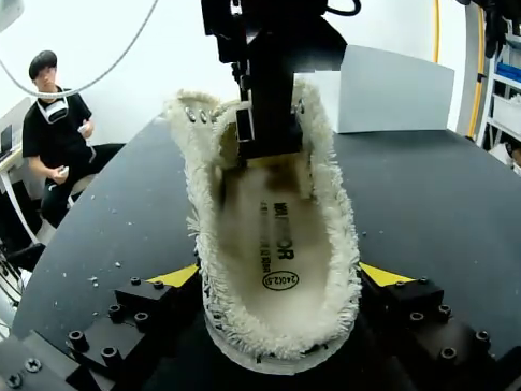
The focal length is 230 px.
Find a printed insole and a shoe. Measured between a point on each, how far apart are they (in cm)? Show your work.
Printed insole: pixel (291, 244), depth ≈ 11.9 cm
Shoe: pixel (305, 298), depth ≈ 9.4 cm
Difference in the image plane ≈ 2.0 cm
Depth difference = 11.9 - 9.4 = 2.5 cm
Distance = √(difference in the image plane² + depth difference²) = √(2.0² + 2.5²) = 3.2 cm
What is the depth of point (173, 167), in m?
0.258
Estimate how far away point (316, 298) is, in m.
0.093
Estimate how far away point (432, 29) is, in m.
1.251
